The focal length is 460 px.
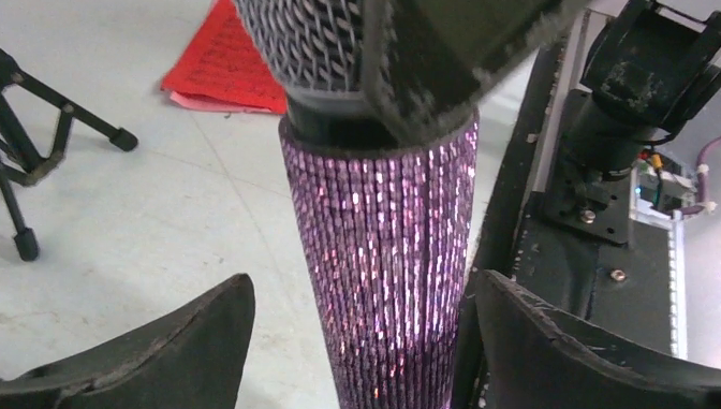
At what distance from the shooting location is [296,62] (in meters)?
0.069

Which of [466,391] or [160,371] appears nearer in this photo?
[160,371]

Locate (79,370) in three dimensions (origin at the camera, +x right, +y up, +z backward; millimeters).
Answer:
(-44, -26, -71)

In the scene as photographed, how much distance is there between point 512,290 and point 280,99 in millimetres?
373

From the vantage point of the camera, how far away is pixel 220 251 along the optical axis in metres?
0.339

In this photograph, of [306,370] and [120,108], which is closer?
[306,370]

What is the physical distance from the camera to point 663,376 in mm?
64

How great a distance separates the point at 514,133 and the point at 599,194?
4.31 inches

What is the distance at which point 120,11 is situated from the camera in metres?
0.536

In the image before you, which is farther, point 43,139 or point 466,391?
point 43,139

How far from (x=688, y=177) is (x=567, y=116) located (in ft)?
0.407

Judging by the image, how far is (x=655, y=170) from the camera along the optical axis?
16.85 inches

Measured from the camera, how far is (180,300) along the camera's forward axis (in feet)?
1.021

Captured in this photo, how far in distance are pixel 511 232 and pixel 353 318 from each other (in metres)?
0.313

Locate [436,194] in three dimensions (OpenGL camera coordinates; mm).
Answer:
(13, 2, -79)

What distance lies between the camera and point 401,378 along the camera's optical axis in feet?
0.352

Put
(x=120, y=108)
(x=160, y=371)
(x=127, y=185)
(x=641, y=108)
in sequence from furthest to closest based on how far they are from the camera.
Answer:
(x=120, y=108)
(x=127, y=185)
(x=641, y=108)
(x=160, y=371)

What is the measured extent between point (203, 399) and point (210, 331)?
1.5 cm

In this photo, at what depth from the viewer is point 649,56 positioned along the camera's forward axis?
1.049 feet

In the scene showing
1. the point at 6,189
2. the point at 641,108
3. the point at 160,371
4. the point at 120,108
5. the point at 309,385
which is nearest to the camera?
the point at 160,371

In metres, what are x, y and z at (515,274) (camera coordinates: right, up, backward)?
(0.118, -0.053, -0.346)

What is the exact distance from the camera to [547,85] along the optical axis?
52.3 cm

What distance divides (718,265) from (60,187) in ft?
1.753
